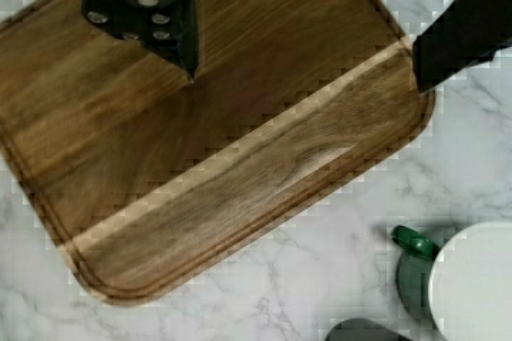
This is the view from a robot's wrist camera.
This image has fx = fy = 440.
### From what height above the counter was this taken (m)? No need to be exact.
The lens's height over the counter is 0.43m.

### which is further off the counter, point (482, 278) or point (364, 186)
The one that's higher is point (482, 278).

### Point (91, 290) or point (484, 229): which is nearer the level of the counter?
The one that's lower is point (91, 290).

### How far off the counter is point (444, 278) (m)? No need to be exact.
Measured up from the counter, point (444, 278) is at 0.08m.

